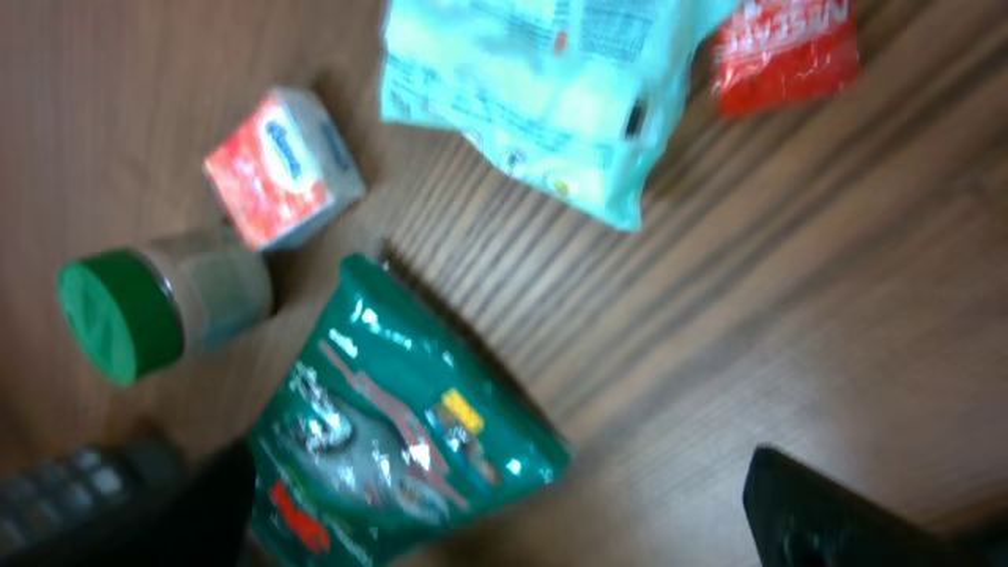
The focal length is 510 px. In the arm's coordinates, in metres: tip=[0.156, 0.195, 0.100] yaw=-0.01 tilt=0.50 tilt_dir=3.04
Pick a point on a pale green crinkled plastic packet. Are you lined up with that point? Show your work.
Pale green crinkled plastic packet: at (552, 77)
Spot straight below the gripper: (650, 273)
Offset right in the image ~ -0.030 m
Offset up in the image ~ 0.068 m
Image right, in the arm's axes = (cos(yaw), sin(yaw)) = (cos(-0.01), sin(-0.01)) = (1.000, -0.010)
Image up, in the arm's axes = (-sin(yaw), cos(yaw)) = (0.010, 1.000)
Move = offset right * image right + offset up * image up = -0.030 * (1.000, -0.010) + 0.068 * (0.010, 1.000) = (-0.029, 0.068) m
Goal = tip + move = (0.156, 0.195) + (-0.029, 0.068) = (0.127, 0.263) m
Distance to move = sqrt((-0.029)**2 + 0.068**2) = 0.074 m
Lined up (within 0.02 m)? 0.074 >= 0.02, so no
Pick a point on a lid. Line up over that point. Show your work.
Lid: at (123, 322)
Spot straight below the gripper: (650, 273)
Offset right in the image ~ -0.218 m
Offset up in the image ~ -0.037 m
Image right, in the arm's axes = (cos(yaw), sin(yaw)) = (cos(-0.01), sin(-0.01)) = (1.000, -0.010)
Image up, in the arm's axes = (-sin(yaw), cos(yaw)) = (0.010, 1.000)
Move = offset right * image right + offset up * image up = -0.218 * (1.000, -0.010) + (-0.037) * (0.010, 1.000) = (-0.218, -0.035) m
Goal = tip + move = (0.156, 0.195) + (-0.218, -0.035) = (-0.062, 0.160) m
Distance to move = sqrt((-0.218)**2 + (-0.035)**2) = 0.221 m
Lined up before moving (within 0.02 m)? 0.221 >= 0.02, so no
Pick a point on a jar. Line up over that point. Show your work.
Jar: at (159, 298)
Spot straight below the gripper: (650, 273)
Offset right in the image ~ -0.218 m
Offset up in the image ~ -0.032 m
Image right, in the arm's axes = (cos(yaw), sin(yaw)) = (cos(-0.01), sin(-0.01)) = (1.000, -0.010)
Image up, in the arm's axes = (-sin(yaw), cos(yaw)) = (0.010, 1.000)
Move = offset right * image right + offset up * image up = -0.218 * (1.000, -0.010) + (-0.032) * (0.010, 1.000) = (-0.218, -0.030) m
Goal = tip + move = (0.156, 0.195) + (-0.218, -0.030) = (-0.062, 0.165) m
Distance to move = sqrt((-0.218)**2 + (-0.030)**2) = 0.220 m
Lined up before moving (within 0.02 m)? 0.220 >= 0.02, so no
